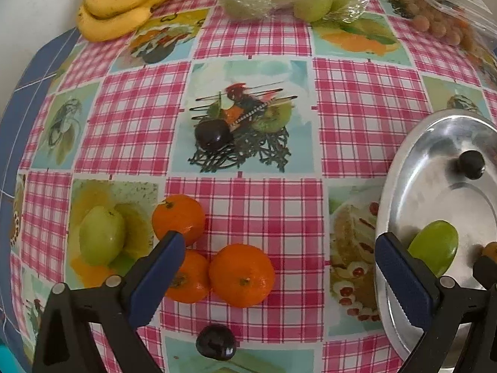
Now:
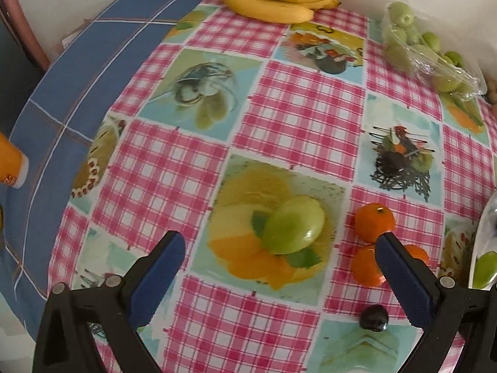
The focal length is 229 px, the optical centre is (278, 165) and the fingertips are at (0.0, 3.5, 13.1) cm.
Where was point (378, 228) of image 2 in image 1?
[160, 228]
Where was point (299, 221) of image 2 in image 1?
[85, 232]
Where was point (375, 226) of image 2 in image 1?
[158, 227]
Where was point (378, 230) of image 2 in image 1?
[161, 231]
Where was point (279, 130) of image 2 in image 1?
[104, 143]
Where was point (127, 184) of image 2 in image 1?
[31, 225]
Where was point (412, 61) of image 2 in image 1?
[243, 2]
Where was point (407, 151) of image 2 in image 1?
[245, 111]
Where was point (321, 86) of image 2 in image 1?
[144, 80]
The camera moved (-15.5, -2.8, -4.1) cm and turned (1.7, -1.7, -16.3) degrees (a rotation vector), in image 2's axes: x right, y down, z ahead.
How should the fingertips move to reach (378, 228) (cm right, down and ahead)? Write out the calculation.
Same point in image 1: (160, 228)
Lens distortion: too large to triangulate
Depth by eye ≈ 16.8 cm
Right of the camera ≈ 8.1 cm
Down from the camera ≈ 5.1 cm
Offset = (right, down, depth) − fingertips = (8.1, 5.1, 16.8) − (0.0, 3.5, 13.1) = (8.1, 1.6, 3.7) cm
Between the fingers? no
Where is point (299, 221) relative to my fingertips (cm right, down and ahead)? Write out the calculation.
Same point in image 1: (85, 232)
Lens distortion: too large to triangulate
Depth by eye ≈ 16.1 cm
Right of the camera = (x − centre x) × depth / focal length = (299 − 278) × 16.1 / 229 = 1.5 cm
Down from the camera = (y − centre y) × depth / focal length = (221 − 165) × 16.1 / 229 = 3.9 cm
Offset = (right, down, depth) − fingertips = (1.5, 3.9, 16.1) − (0.0, 3.5, 13.1) = (1.5, 0.4, 3.0) cm
Between the fingers? no
